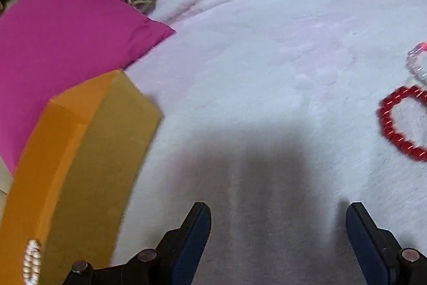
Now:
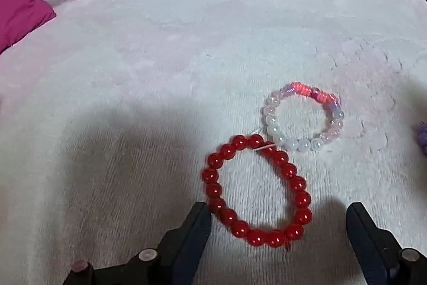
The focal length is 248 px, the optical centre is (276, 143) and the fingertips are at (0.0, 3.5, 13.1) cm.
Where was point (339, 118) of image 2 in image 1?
out of view
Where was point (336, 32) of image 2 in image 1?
out of view
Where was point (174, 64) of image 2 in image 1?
[331, 43]
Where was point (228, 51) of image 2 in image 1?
[367, 30]
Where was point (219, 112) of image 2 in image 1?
[379, 71]
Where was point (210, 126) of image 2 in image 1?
[377, 81]
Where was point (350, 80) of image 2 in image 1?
out of view
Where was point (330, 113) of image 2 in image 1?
out of view
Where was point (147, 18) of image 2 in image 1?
[287, 14]
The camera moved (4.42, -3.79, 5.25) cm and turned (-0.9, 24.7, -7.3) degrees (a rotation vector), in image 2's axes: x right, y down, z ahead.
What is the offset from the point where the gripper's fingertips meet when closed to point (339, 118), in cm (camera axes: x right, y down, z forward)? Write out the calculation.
Match in image 1: out of view, so can't triangulate
Depth by eye: about 16.1 cm
Right of the camera = (x - centre x) * depth / focal length = (339 - 276) * 16.1 / 248 = 4.1 cm
Down from the camera = (y - centre y) * depth / focal length = (118 - 143) * 16.1 / 248 = -1.6 cm
From the fingertips = (right, down, depth) - fingertips = (4.1, -1.6, 16.1) - (0.0, 3.5, 13.1) = (4.1, -5.1, 3.0) cm
Is that point where the fingertips would close? no
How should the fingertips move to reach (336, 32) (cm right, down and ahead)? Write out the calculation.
Match in image 1: out of view, so can't triangulate
Depth by eye: about 22.9 cm
Right of the camera: about 6.1 cm
Down from the camera: about -11.2 cm
From the fingertips = (right, down, depth) - fingertips = (6.1, -11.2, 22.9) - (0.0, 3.5, 13.1) = (6.1, -14.7, 9.8) cm
Is that point where the fingertips would close? no
